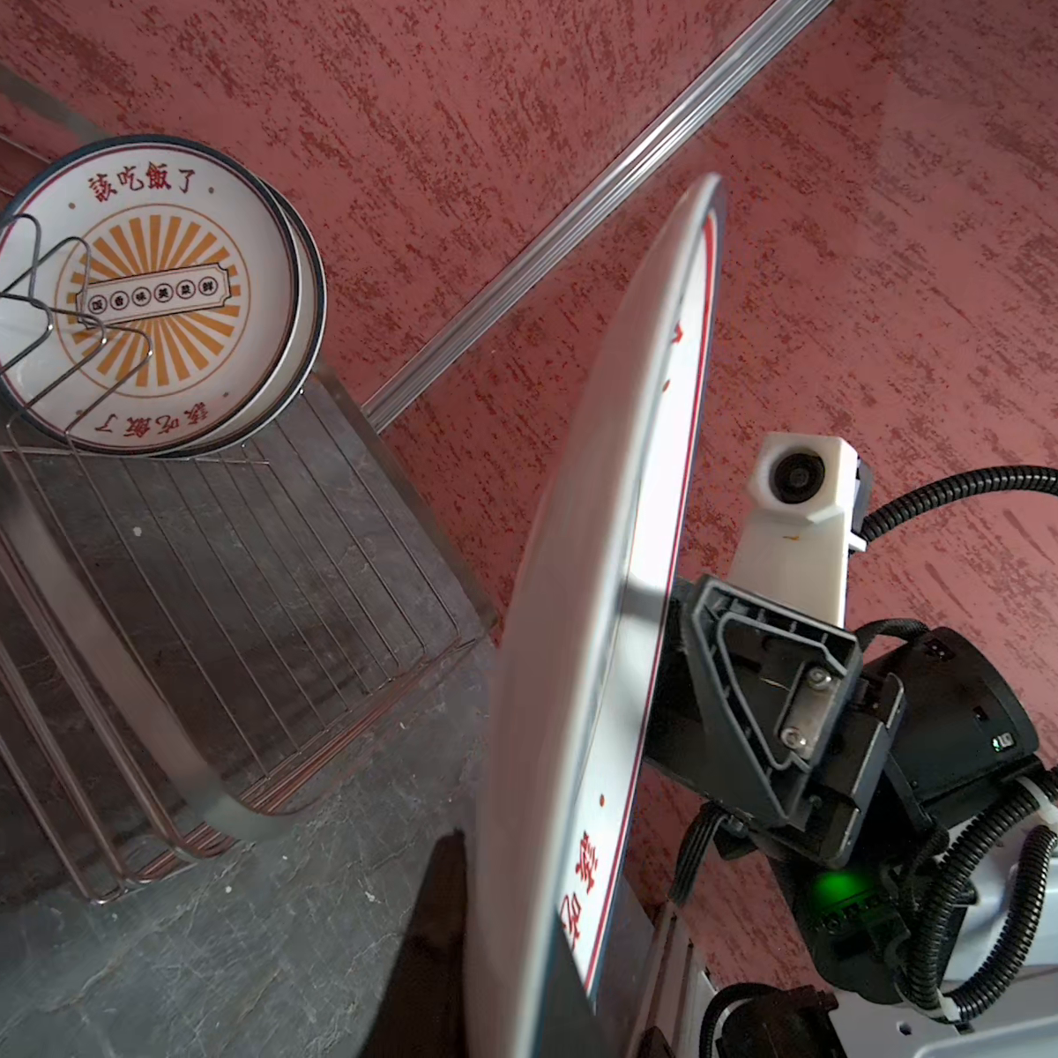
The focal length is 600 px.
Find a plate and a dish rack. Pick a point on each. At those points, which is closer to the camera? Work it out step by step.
Plate: at (145, 236), depth ~ 35.5 cm
Dish rack: at (163, 718), depth ~ 17.0 cm
Compare the depths: 17.0 < 35.5
Closer to the camera: dish rack
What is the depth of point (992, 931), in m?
0.270
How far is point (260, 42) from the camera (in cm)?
47.7
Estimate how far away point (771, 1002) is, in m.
0.378
